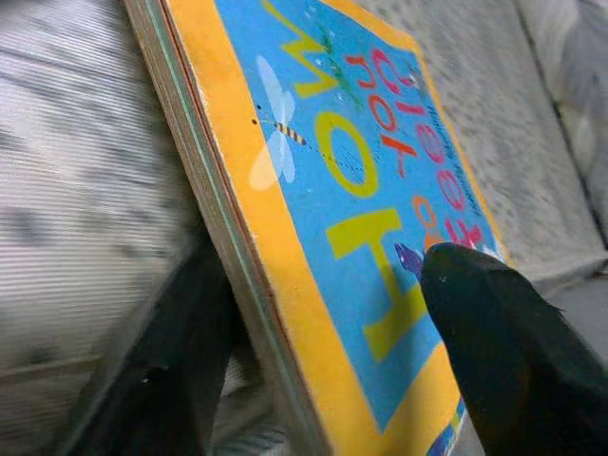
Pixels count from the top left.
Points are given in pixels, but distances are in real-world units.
Next, the distance between point <407, 232> and point <389, 353>.
Answer:
45 mm
Under 90 mm from the camera, point <395, 239>? (Y/N)
Answer:
N
what is distance between point <413, 134> and point <432, 233>
Answer:
48 mm
What's the distance to point <72, 386> from the camera position?
Answer:
69 mm
Report the depth value at point <297, 402>.
Answer:
75 mm
Does point <389, 353> appear deeper in the image than point <432, 233>? (Y/N)
Answer:
N
Is point <407, 232> in excess of 65 mm from the lens? (Y/N)
Answer:
Y
